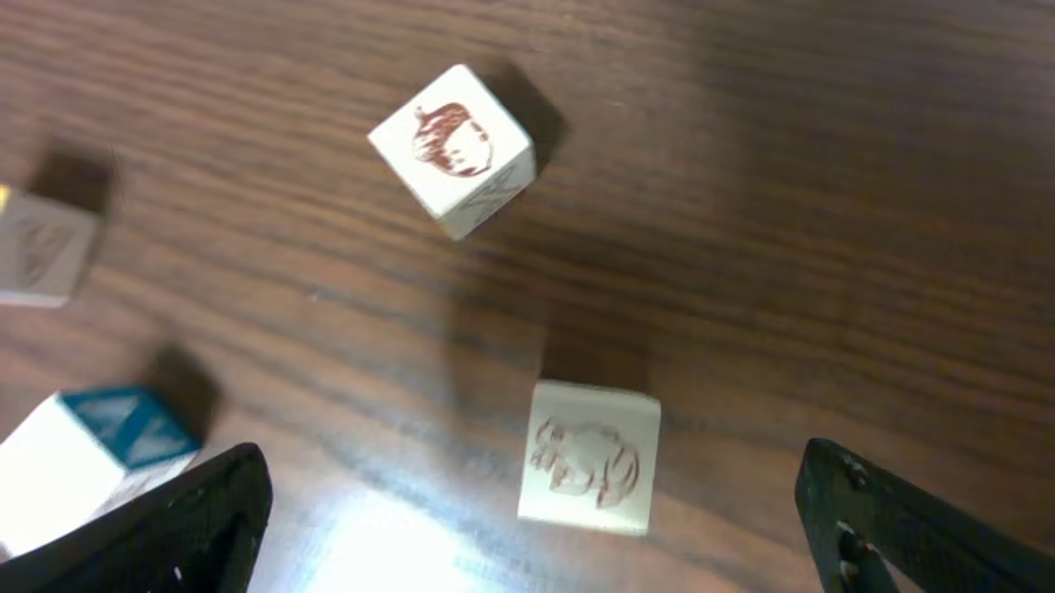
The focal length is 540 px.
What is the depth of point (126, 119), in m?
0.173
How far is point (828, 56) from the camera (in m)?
0.161
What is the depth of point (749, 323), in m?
0.154
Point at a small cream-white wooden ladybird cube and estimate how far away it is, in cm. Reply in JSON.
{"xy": [452, 142], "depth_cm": 13.4}
